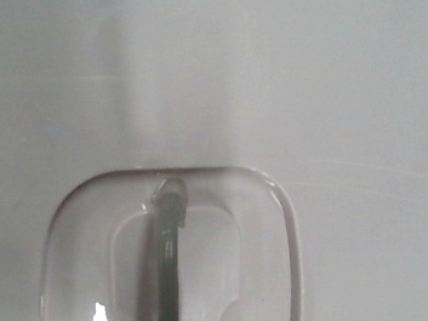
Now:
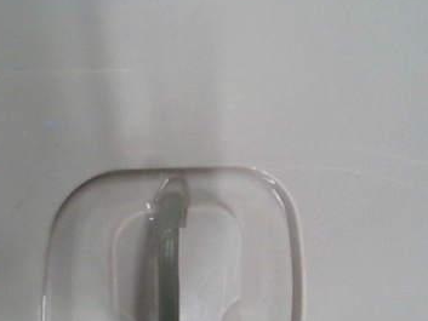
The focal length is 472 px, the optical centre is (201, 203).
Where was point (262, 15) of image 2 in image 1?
[256, 15]
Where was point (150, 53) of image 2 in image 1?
[145, 53]
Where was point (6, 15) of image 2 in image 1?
[4, 16]
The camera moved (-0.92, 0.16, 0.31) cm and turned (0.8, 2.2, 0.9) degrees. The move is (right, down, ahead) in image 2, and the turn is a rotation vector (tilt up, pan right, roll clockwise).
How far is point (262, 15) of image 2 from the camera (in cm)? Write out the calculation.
In image 1: (256, 15)
Lens distortion: small
Corrected for the turn = (256, 15) rotated by (-0.8, -2.2, -0.9) degrees = (235, 23)
Parallax in x = 235 − 262 = -27 px
Pixels from centre = 235 − 201 = 34 px
Depth = (focal length × move right − pixels from centre × move ahead) / parallax = (472 × (-0.92) − 34 × 0.31) / (-27) = (-434.24 − 10.54) / (-27) = -444.78 / (-27) = 16.5 cm
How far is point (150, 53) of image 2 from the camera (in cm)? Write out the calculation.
In image 1: (145, 53)
Lens distortion: small
Corrected for the turn = (145, 53) rotated by (-0.8, -2.2, -0.9) degrees = (125, 60)
Parallax in x = 125 − 150 = -25 px
Pixels from centre = 125 − 201 = -76 px
Depth = (focal length × move right − pixels from centre × move ahead) / parallax = (472 × (-0.92) − (-76) × 0.31) / (-25) = (-434.24 − (-23.56)) / (-25) = -410.68 / (-25) = 16.4 cm
